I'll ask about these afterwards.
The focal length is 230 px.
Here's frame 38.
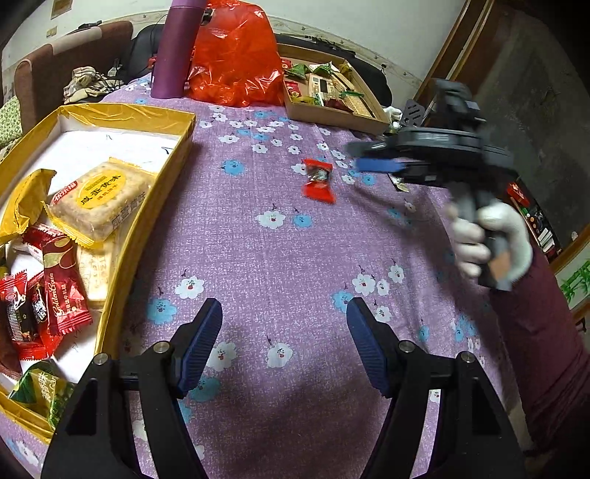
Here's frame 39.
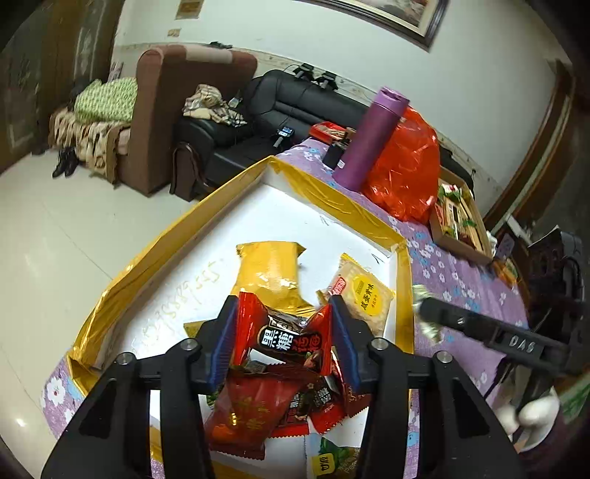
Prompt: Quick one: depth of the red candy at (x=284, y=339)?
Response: around 10.0 cm

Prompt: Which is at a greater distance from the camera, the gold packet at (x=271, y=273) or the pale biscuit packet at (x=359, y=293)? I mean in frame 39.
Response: the pale biscuit packet

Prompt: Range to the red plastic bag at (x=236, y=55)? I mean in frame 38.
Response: around 27.3 cm

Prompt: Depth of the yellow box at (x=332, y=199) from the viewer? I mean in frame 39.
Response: around 29.9 cm

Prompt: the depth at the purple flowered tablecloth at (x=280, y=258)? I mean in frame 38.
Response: around 18.7 cm

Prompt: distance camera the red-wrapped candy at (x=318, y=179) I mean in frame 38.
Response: around 26.3 cm

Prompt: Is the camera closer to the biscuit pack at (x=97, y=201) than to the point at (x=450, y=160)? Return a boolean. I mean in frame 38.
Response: true

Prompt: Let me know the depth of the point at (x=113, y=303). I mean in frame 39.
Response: around 10.9 cm

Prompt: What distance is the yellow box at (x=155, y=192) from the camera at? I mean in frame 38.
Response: around 14.4 cm

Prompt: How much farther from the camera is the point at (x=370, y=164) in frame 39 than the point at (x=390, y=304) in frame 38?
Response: 19.0 cm

